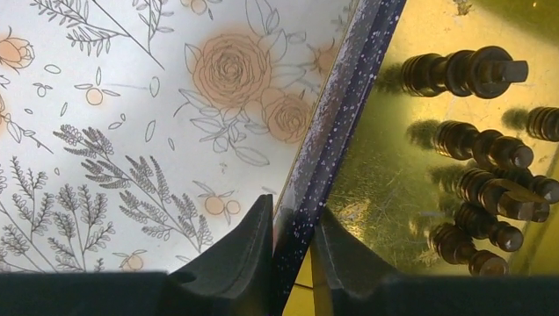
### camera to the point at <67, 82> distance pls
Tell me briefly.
Depth: 21.0 cm.

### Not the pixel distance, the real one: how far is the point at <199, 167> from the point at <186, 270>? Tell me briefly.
It comes to 14.2 cm.

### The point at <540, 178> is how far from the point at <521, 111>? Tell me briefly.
They're about 3.3 cm apart.

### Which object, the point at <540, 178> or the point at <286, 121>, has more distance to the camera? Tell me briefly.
The point at <286, 121>, by depth.

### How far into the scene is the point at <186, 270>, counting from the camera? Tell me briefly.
Roughly 7.9 cm from the viewpoint.

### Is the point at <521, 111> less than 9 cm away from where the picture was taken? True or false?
false

